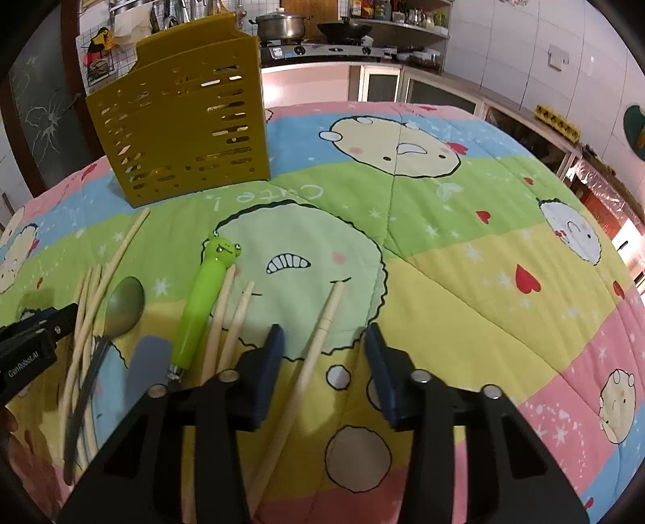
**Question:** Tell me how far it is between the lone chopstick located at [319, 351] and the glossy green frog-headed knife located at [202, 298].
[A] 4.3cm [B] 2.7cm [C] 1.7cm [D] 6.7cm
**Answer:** D

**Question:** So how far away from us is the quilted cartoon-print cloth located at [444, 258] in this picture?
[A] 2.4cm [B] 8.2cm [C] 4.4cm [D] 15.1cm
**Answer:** D

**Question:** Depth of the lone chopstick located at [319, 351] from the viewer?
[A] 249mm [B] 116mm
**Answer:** B

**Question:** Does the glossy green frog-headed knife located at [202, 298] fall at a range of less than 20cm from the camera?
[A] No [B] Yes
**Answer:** B

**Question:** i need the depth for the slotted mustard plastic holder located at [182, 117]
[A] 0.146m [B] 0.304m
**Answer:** A

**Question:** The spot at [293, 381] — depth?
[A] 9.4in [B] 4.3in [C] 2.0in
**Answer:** B

